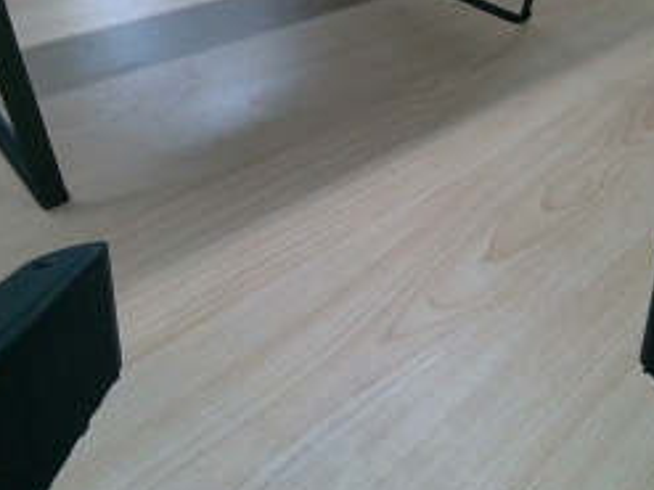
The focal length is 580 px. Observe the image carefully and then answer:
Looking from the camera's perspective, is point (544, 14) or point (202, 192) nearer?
point (202, 192)

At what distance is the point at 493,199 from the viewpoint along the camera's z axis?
37.4 cm

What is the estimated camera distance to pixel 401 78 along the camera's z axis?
48.3 cm

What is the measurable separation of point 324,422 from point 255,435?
3.0 centimetres

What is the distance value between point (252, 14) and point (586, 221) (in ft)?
1.21

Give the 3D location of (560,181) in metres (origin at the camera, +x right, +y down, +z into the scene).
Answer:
(0.159, -0.044, 0.394)

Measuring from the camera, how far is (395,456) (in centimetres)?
24.3

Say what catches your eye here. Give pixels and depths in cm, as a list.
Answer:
- rack legs (19,99): 27.3 cm

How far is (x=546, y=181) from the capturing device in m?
0.39

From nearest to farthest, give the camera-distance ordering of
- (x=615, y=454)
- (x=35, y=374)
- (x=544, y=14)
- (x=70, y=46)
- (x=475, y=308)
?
1. (x=35, y=374)
2. (x=615, y=454)
3. (x=475, y=308)
4. (x=70, y=46)
5. (x=544, y=14)

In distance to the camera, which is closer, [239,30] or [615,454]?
[615,454]

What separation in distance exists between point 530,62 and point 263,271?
356mm

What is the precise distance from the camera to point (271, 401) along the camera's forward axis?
25.7cm

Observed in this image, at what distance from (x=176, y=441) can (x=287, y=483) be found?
50 millimetres

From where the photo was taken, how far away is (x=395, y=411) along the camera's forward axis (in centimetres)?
25.8

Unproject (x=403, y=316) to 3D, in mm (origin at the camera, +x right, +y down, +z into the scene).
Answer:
(39, 37, 298)

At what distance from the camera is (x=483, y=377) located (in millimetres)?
275

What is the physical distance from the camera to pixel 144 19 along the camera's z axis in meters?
0.53
